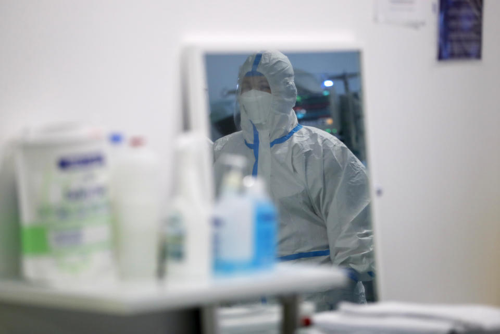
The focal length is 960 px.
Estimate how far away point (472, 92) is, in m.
2.251
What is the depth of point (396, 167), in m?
2.144
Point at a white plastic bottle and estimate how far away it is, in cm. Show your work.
Position in the image: (190, 213)
Opposite edges: (187, 278), (193, 132)
Size in the image = √((193 − 187)² + (278 − 132)²) = 146 px
Real size ≈ 25.2 cm
Distance = focal length × real size / size in the image = 960 × 25.2 / 146 = 165.7 cm
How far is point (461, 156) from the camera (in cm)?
224.0
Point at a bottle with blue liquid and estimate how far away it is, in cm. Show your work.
Position in the image: (242, 223)
Opposite edges: (240, 156), (245, 272)
Size in the image = √((245 − 240)² + (272 − 156)²) = 116 px
Real size ≈ 20.3 cm
Distance = focal length × real size / size in the image = 960 × 20.3 / 116 = 168.0 cm
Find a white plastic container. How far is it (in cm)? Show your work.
Position in the image: (64, 205)
Opposite edges: (60, 125), (69, 282)
Size in the image = √((69 − 60)² + (282 − 125)²) = 157 px
Real size ≈ 27.0 cm
Distance = focal length × real size / size in the image = 960 × 27.0 / 157 = 165.1 cm
